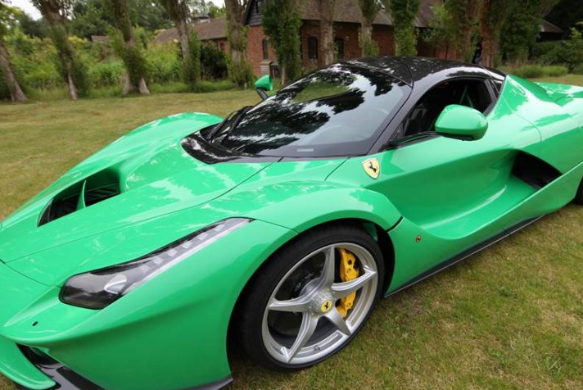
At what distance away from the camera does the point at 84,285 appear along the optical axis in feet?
4.05

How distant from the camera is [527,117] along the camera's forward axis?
2.26 meters

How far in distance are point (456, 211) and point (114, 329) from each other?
1695 mm

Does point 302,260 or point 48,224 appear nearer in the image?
point 302,260

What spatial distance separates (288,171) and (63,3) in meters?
13.8

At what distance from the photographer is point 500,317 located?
5.85ft

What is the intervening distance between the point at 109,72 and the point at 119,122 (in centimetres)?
836

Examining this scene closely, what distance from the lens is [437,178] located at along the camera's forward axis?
6.03ft

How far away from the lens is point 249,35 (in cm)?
2475

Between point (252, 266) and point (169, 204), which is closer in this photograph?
point (252, 266)

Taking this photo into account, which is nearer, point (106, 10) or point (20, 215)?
point (20, 215)

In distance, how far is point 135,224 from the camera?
1.45m

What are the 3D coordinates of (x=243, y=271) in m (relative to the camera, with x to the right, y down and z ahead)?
(-0.15, 0.25, 1.25)

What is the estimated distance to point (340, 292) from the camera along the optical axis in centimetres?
156

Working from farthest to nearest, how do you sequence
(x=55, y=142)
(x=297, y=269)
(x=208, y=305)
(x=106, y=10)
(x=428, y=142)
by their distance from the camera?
(x=106, y=10), (x=55, y=142), (x=428, y=142), (x=297, y=269), (x=208, y=305)

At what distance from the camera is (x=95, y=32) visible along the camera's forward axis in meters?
50.6

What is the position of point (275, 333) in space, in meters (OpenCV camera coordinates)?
(-0.06, 0.59, 1.59)

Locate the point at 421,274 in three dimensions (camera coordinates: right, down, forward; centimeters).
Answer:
(65, 40, 181)

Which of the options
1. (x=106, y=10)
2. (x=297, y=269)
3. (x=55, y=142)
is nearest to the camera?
(x=297, y=269)

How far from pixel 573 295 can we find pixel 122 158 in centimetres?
267

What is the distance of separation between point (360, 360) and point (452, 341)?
451 millimetres

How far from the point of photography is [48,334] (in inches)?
45.4

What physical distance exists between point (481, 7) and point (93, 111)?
1328cm
